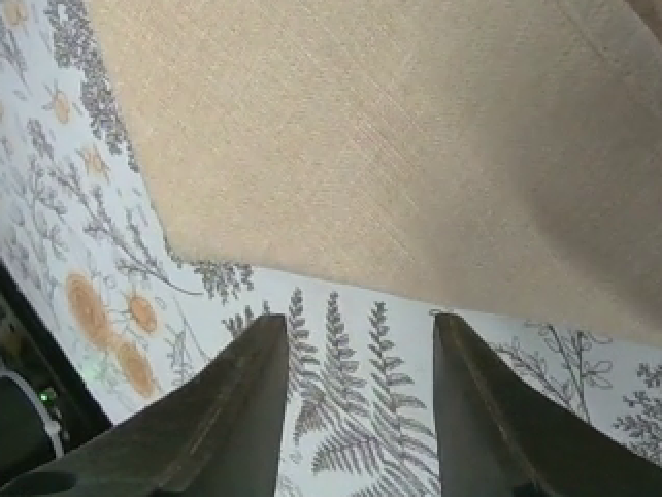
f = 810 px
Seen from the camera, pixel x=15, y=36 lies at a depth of 0.352 m.
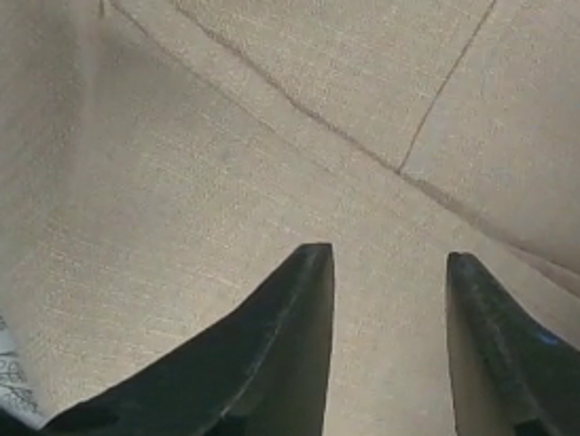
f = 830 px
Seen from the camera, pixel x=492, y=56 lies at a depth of 0.237 m.
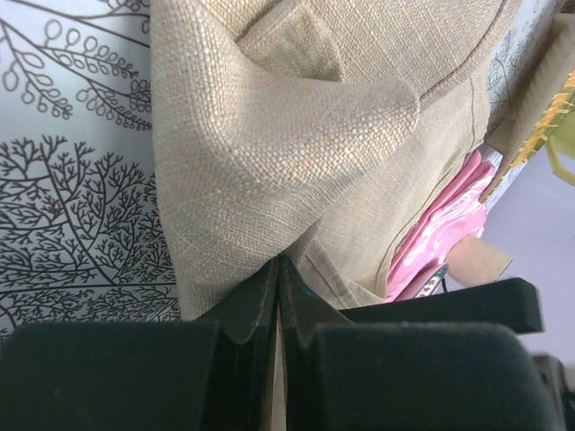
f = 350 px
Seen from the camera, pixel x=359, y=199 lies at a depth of 0.194 m.
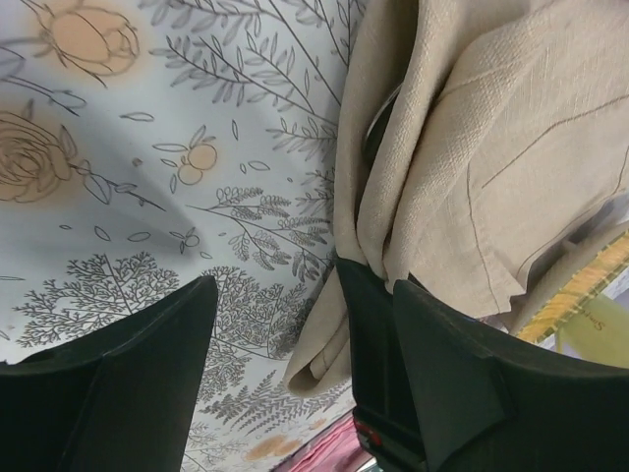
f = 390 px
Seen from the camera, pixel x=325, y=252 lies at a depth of 0.198 m.
